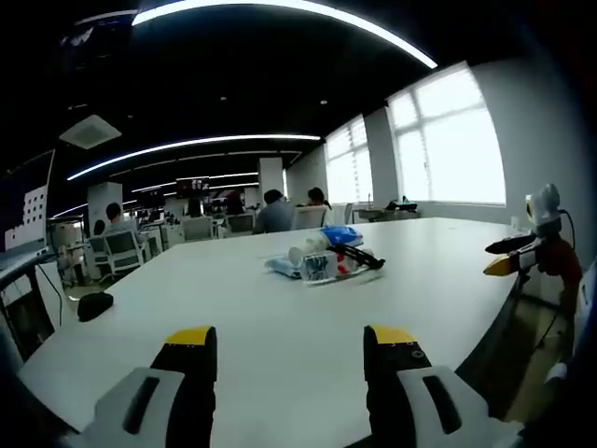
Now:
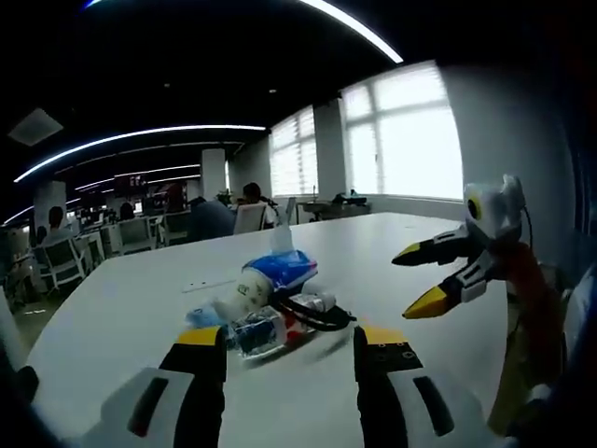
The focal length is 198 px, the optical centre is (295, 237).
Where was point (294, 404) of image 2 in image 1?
[337, 302]
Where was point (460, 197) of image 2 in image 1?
[502, 201]
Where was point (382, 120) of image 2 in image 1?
[427, 127]
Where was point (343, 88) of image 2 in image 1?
[389, 96]
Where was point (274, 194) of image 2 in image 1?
[332, 202]
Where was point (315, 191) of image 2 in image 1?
[370, 199]
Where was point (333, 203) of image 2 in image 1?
[387, 209]
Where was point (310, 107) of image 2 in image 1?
[360, 116]
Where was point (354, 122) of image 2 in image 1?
[402, 131]
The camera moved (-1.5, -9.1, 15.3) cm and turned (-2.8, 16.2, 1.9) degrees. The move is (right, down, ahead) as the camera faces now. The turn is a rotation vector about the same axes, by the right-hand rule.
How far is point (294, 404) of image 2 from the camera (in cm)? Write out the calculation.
Same point in image 1: (337, 302)
Lens distortion: too large to triangulate
Estimated depth ≈ 15.5 cm
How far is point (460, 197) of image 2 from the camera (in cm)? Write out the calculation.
Same point in image 1: (502, 201)
Lens distortion: too large to triangulate
Estimated depth ≈ 152.1 cm
